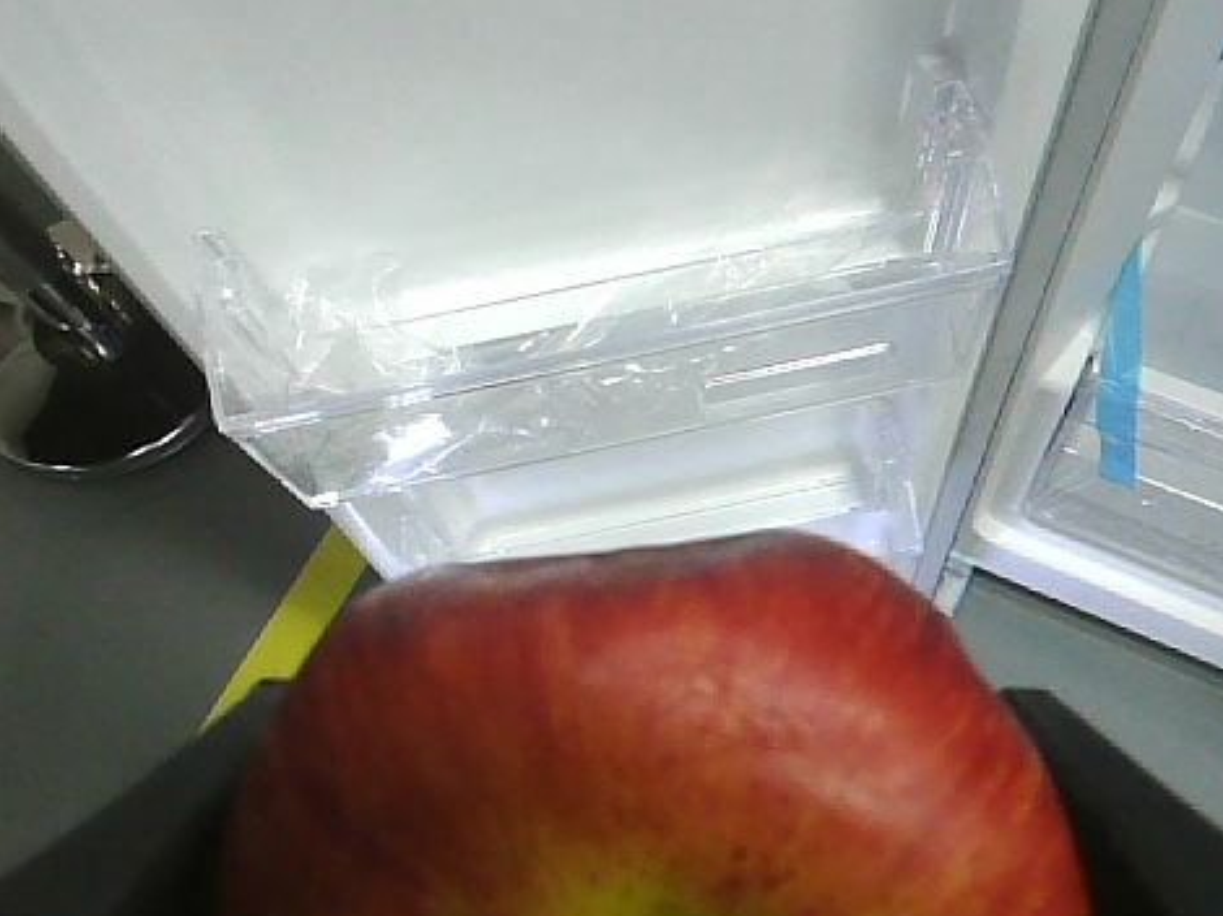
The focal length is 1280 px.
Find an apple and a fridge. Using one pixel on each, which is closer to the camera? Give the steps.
Apple: pixel (677, 834), depth ≈ 8.4 cm
Fridge: pixel (891, 212), depth ≈ 51.2 cm
Comparison: 8.4 < 51.2
Answer: apple
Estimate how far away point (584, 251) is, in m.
0.508
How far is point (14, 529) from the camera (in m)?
1.267
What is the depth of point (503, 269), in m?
0.507
